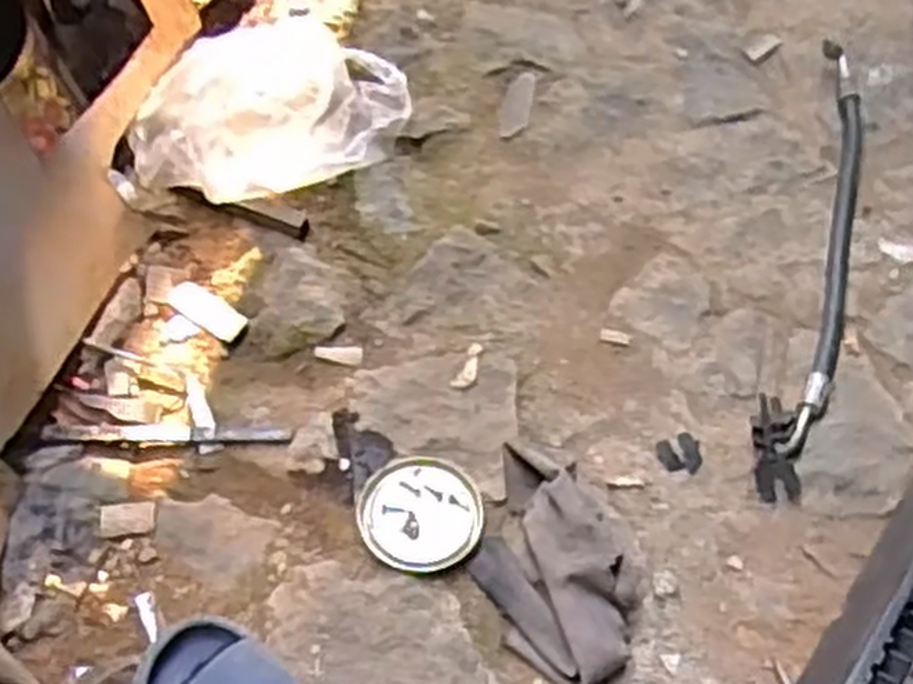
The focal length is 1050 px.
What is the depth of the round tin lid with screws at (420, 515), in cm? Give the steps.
Endpoints: (355, 515), (485, 515)
True span ≈ 11.3 cm
Apparent span = 485 − 355 = 130 px
Depth = focal length × true span / apparent span = 1050 × 11.3 / 130 = 91.3 cm
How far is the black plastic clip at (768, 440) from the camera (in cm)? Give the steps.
Endpoints: (766, 394), (774, 503)
True span ≈ 9.8 cm
Apparent span = √((774 − 766)² + (503 − 394)²) = 109 px
Depth = focal length × true span / apparent span = 1050 × 9.8 / 109 = 94.4 cm
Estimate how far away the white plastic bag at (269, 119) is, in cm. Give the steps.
Endpoints: (127, 141), (406, 78)
True span ≈ 28.7 cm
Apparent span = √((406 − 127)² + (141 − 78)²) = 286 px
Depth = focal length × true span / apparent span = 1050 × 28.7 / 286 = 105.4 cm
